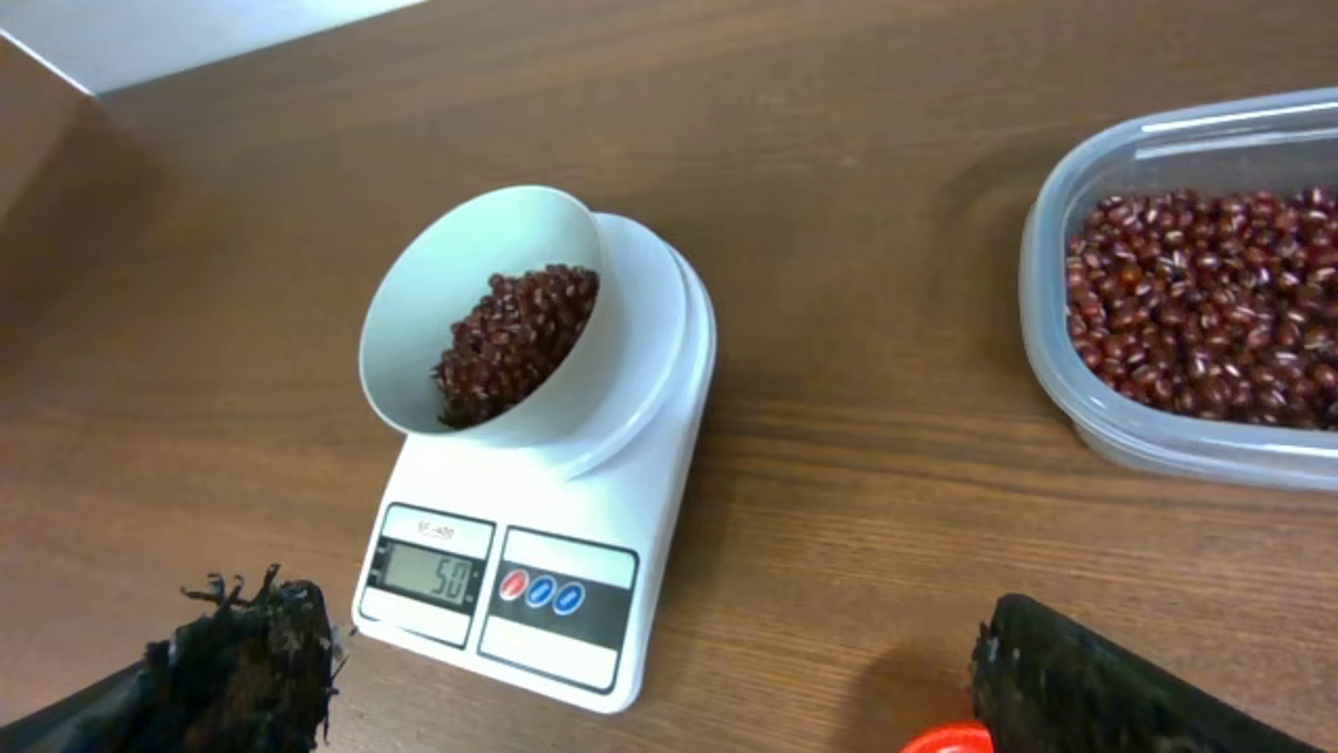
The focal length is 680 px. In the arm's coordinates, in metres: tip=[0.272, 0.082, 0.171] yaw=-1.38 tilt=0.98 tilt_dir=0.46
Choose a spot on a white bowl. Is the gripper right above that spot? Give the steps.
White bowl: at (523, 229)
Where the gripper would land: (849, 700)
Error right in the image ≈ -0.116 m
Error up in the image ≈ 0.198 m
Image right, in the arm's axes = (cos(yaw), sin(yaw)) = (cos(-1.38), sin(-1.38)) = (0.190, -0.982)
Image up, in the arm's axes = (-sin(yaw), cos(yaw)) = (0.982, 0.190)
Move = error right * image right + error up * image up = -0.116 * (0.190, -0.982) + 0.198 * (0.982, 0.190) = (0.172, 0.152) m
New position = tip + move = (0.272, 0.082) + (0.172, 0.152) = (0.444, 0.234) m
Distance to move = sqrt(0.172^2 + 0.152^2) = 0.230 m
Lined up (within 0.02 m)? 0.230 >= 0.02, so no
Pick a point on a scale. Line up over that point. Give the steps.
Scale: at (517, 546)
Where the gripper would land: (849, 700)
Error right in the image ≈ -0.135 m
Error up in the image ≈ 0.063 m
Image right, in the arm's axes = (cos(yaw), sin(yaw)) = (cos(-1.38), sin(-1.38)) = (0.190, -0.982)
Image up, in the arm's axes = (-sin(yaw), cos(yaw)) = (0.982, 0.190)
Move = error right * image right + error up * image up = -0.135 * (0.190, -0.982) + 0.063 * (0.982, 0.190) = (0.036, 0.145) m
New position = tip + move = (0.272, 0.082) + (0.036, 0.145) = (0.308, 0.227) m
Distance to move = sqrt(0.036^2 + 0.145^2) = 0.149 m
Lined up before the move (within 0.02 m)? 0.149 >= 0.02, so no
